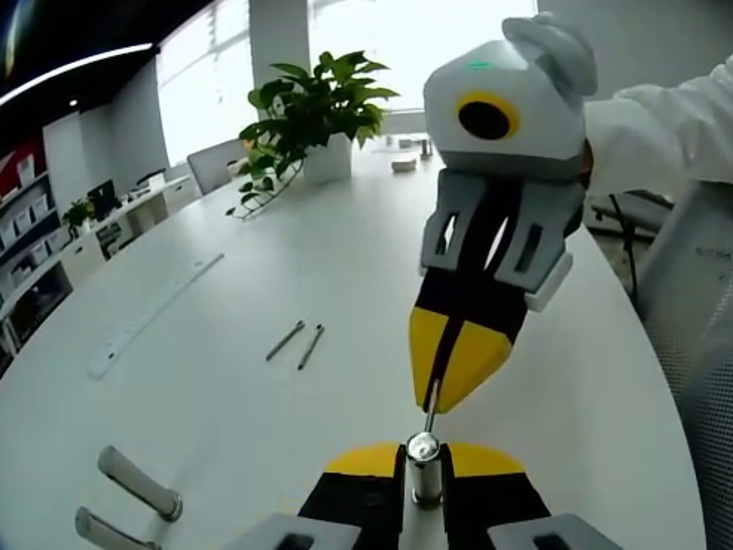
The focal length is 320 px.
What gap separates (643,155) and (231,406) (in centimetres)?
36.1

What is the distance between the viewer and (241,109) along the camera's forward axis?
8.829 feet

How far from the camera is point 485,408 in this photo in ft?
0.59

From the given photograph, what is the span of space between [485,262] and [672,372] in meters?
0.22

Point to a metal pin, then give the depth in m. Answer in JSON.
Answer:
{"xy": [425, 467], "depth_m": 0.110}

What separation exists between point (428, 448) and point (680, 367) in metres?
0.25

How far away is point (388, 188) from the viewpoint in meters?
0.67

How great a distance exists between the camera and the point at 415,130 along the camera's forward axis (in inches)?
86.66

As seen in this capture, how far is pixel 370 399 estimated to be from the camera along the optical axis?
20.6cm

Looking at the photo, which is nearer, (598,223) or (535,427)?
(535,427)

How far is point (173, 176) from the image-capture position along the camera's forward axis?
3412 mm

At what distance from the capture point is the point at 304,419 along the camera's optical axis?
0.651 feet

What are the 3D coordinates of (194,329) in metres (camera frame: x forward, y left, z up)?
(0.319, 0.200, -0.056)

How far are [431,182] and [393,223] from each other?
261mm

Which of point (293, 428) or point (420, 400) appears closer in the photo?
point (420, 400)

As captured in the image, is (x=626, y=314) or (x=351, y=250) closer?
(x=626, y=314)

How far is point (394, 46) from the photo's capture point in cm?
193.4

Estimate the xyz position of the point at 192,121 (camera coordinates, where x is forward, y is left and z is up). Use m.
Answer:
(2.953, 2.090, 1.813)
